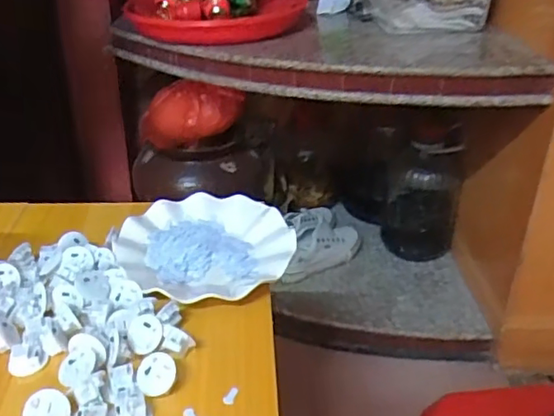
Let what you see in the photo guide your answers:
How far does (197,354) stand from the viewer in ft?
1.621

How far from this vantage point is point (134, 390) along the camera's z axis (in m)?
0.437

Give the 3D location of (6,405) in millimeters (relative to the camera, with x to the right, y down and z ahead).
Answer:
(-211, 155, 436)

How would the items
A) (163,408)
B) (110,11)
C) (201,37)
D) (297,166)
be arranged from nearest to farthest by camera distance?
1. (163,408)
2. (201,37)
3. (110,11)
4. (297,166)

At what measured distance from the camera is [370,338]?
1.181 m

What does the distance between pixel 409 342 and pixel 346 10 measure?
688mm

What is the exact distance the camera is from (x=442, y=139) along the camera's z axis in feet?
4.032

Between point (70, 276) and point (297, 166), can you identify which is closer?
point (70, 276)

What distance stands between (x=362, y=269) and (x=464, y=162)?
1.038 ft

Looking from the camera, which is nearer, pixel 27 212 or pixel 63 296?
pixel 63 296

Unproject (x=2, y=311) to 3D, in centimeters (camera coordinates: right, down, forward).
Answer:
(-24.8, 9.4, 50.0)

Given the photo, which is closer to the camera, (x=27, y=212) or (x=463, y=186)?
(x=27, y=212)

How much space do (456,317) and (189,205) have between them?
733mm

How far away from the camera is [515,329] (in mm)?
1126

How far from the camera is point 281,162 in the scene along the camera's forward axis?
4.609ft

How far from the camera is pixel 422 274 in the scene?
132.9 cm

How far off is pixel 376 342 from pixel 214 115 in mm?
564

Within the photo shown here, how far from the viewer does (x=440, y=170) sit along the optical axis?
1.258 metres

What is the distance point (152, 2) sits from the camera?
1116 mm

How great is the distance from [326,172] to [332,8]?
0.419 m

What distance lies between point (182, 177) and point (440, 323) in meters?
0.602

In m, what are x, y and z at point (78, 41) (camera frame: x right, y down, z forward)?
(-0.419, -0.351, 1.162)

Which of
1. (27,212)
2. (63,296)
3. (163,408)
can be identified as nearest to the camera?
(163,408)
